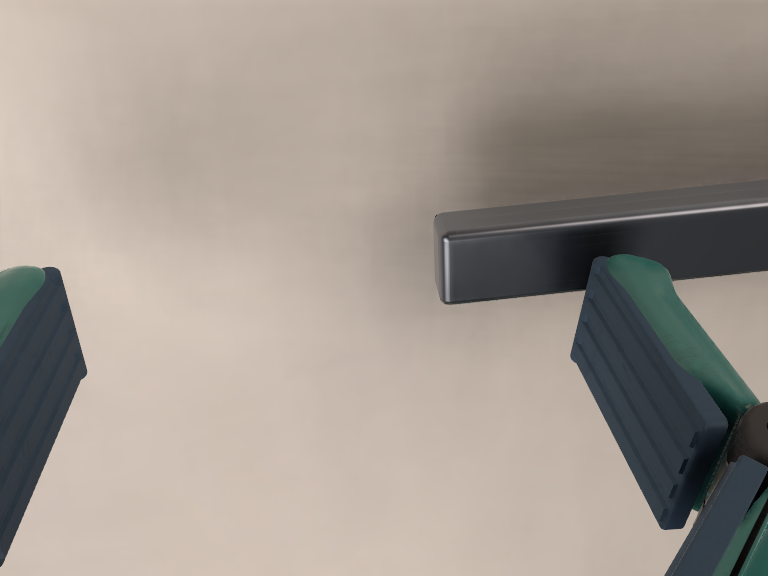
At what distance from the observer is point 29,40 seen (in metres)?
0.135

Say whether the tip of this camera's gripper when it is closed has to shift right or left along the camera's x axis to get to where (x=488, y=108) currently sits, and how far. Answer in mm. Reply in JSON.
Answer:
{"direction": "right", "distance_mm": 32}

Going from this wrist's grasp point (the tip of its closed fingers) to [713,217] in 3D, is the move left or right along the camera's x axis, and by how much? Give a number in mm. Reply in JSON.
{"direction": "right", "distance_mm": 74}

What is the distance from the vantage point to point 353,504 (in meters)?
0.221

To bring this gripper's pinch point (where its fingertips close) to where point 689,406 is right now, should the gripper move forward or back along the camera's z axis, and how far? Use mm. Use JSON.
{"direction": "back", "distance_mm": 34}

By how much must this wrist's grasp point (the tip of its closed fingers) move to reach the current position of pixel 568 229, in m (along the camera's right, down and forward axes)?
(0.045, -0.016, 0.000)

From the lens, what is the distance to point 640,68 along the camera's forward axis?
5.84 inches

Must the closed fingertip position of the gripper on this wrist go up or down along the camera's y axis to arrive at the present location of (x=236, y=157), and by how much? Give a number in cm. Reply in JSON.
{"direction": "up", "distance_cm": 3.3}

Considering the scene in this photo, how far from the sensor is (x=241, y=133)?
14.9cm

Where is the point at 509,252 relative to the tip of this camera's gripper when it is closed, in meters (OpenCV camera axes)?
(0.034, -0.011, 0.002)

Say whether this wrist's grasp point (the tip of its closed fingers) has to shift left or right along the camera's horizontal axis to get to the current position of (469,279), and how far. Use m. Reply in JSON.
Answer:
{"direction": "right", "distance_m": 0.026}

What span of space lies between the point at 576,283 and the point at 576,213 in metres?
0.015

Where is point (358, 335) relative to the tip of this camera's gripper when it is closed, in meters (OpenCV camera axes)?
(0.003, 0.008, 0.046)

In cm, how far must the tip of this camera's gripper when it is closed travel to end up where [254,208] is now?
3.8

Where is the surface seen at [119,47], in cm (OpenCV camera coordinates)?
(-5.1, -4.7, 13.7)

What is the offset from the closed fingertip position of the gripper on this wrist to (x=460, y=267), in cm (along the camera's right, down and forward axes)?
(2.4, -0.9, 0.3)

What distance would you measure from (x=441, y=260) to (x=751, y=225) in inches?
2.43

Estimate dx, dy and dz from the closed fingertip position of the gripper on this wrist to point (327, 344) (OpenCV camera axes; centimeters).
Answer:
(-0.5, 1.0, 4.7)

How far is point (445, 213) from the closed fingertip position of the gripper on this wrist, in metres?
0.029

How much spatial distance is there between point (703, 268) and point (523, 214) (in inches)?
1.57
